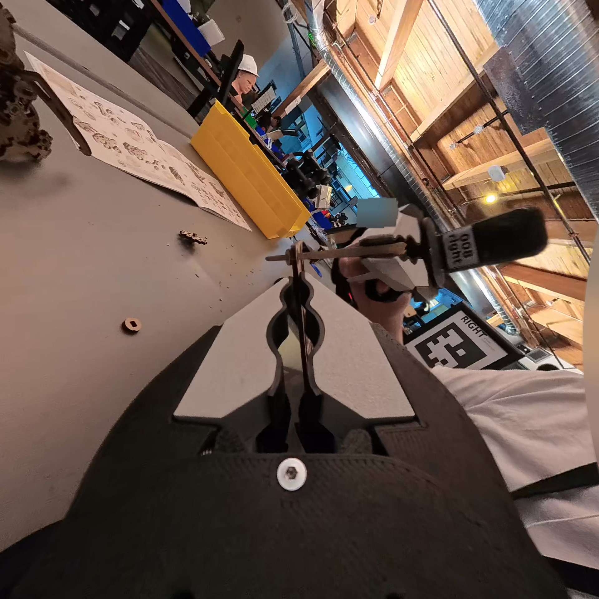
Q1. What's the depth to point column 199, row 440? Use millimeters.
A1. 60 millimetres.

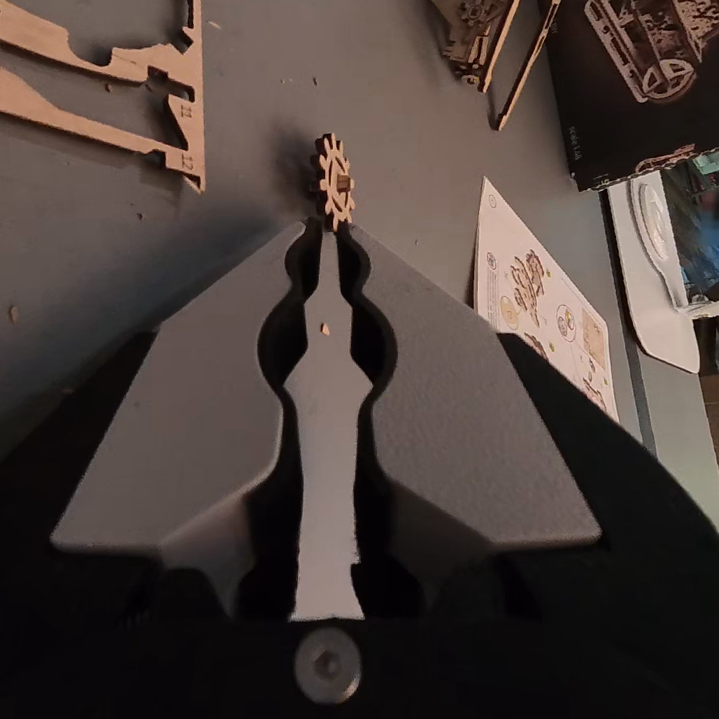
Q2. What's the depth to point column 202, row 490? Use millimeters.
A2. 72 millimetres.

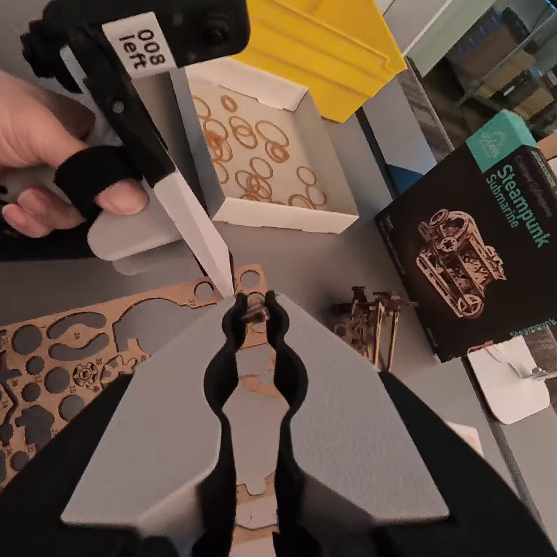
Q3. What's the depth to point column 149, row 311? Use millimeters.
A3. 285 millimetres.

